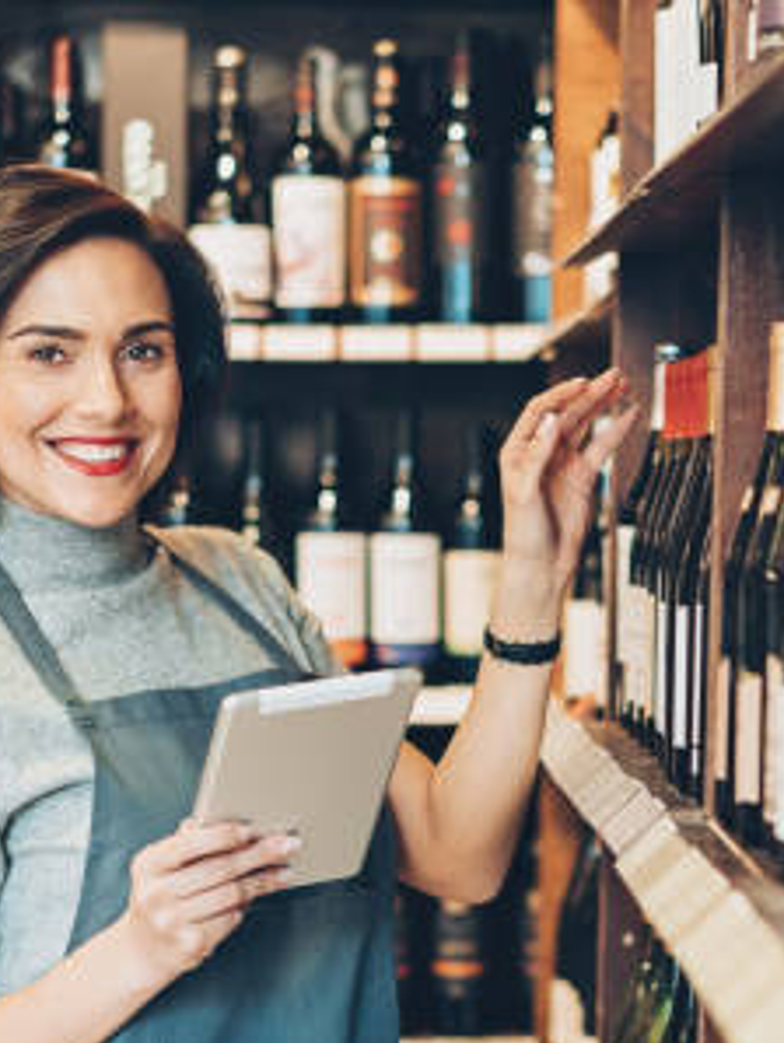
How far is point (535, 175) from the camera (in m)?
3.146
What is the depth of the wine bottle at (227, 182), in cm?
317.2
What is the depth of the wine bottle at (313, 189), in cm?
309.4
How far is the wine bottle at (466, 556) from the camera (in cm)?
312.7
